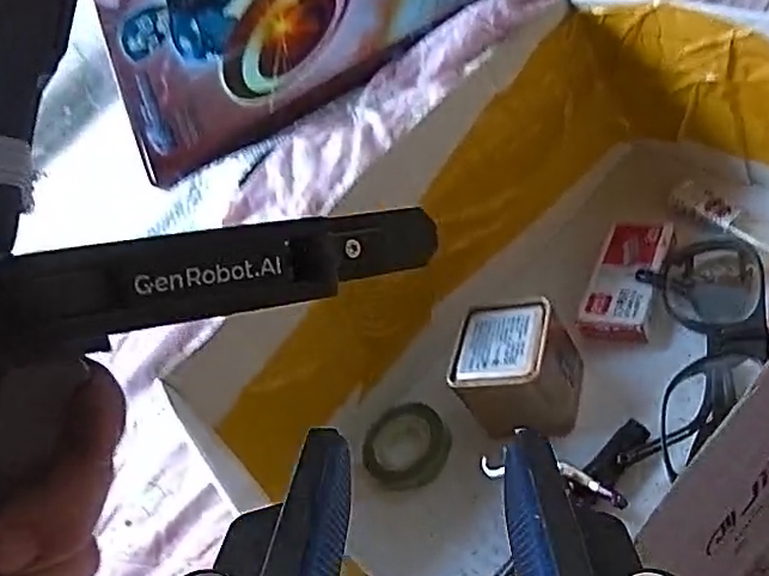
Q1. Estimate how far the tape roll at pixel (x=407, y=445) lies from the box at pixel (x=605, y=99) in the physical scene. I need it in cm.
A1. 23.6 cm

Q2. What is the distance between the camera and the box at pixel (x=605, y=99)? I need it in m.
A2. 0.434 m

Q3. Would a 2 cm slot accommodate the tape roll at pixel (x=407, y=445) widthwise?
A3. nope

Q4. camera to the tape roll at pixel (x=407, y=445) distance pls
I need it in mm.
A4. 386 mm

